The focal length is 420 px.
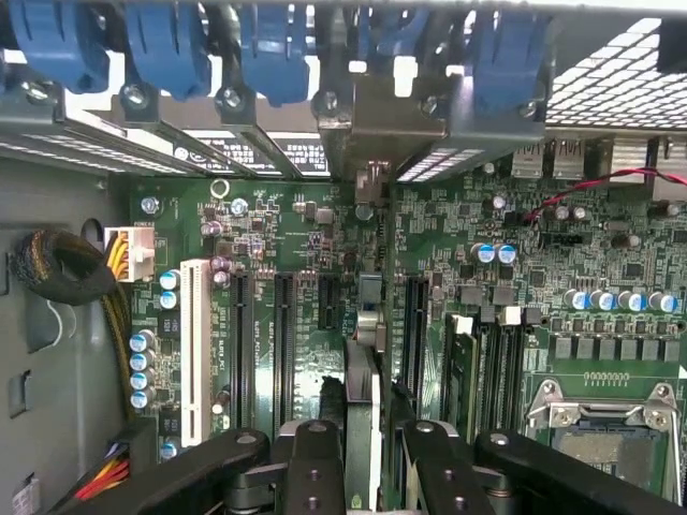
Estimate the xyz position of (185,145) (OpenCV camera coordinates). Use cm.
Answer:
(-4.4, -3.3, 11.7)

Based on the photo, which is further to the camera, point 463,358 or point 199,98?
point 463,358

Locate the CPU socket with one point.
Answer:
(601, 429)

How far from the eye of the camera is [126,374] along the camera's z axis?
0.658ft

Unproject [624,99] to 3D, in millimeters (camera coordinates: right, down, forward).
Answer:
(82, -48, 122)

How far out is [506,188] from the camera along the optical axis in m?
0.20

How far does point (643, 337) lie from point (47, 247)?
25.5 cm

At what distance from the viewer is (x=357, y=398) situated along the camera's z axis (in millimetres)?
132

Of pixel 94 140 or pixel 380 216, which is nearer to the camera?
pixel 94 140

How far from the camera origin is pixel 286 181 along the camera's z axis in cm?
19.6

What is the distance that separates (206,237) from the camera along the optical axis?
0.20m

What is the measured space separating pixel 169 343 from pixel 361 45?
16.8cm

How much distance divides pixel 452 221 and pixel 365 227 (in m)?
0.04

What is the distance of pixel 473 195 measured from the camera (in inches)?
7.74

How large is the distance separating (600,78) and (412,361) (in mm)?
136

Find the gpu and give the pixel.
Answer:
(365,365)

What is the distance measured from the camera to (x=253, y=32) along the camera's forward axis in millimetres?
72

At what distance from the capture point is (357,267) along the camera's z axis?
19.9 cm

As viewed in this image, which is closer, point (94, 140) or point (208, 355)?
point (94, 140)
